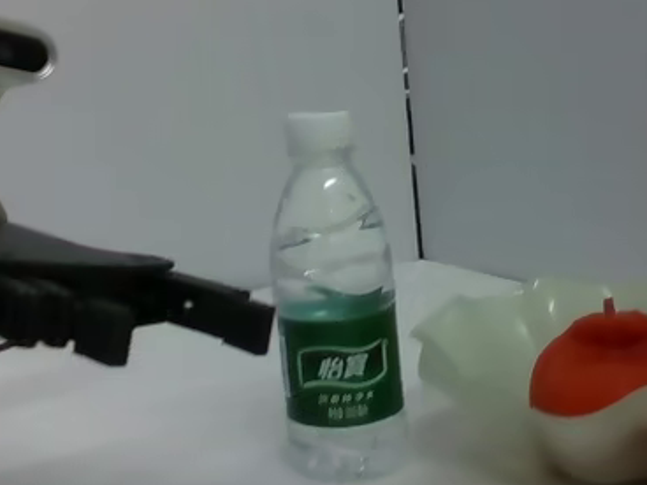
- Ignore everything else; how wide is the green label in cm?
- about 5 cm
